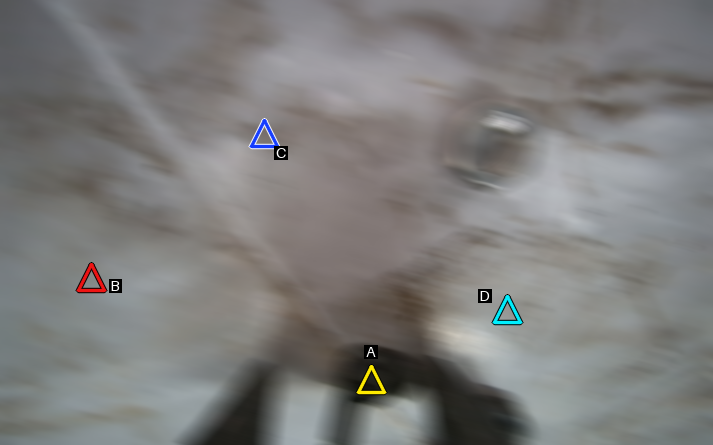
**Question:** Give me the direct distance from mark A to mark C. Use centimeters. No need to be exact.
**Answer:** 9 centimetres.

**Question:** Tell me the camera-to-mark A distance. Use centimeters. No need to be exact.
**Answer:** 9 centimetres.

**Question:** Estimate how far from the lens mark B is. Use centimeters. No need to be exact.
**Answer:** 9 centimetres.

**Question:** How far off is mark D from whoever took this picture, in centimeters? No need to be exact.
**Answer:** 9 centimetres.

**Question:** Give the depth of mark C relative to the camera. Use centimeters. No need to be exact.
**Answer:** 8 centimetres.

